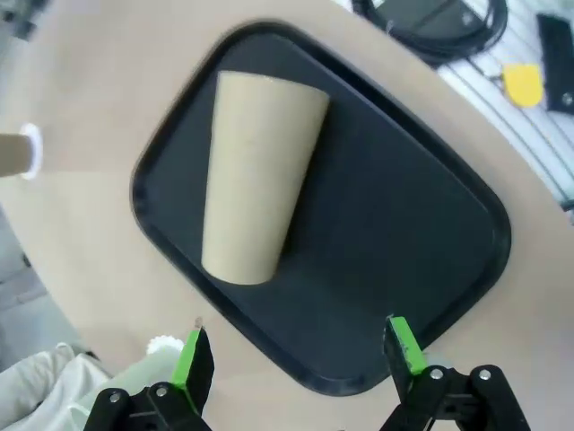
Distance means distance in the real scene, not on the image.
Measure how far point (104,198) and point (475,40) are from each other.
522 millimeters

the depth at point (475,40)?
329 millimeters

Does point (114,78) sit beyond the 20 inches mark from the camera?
no

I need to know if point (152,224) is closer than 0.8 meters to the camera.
yes

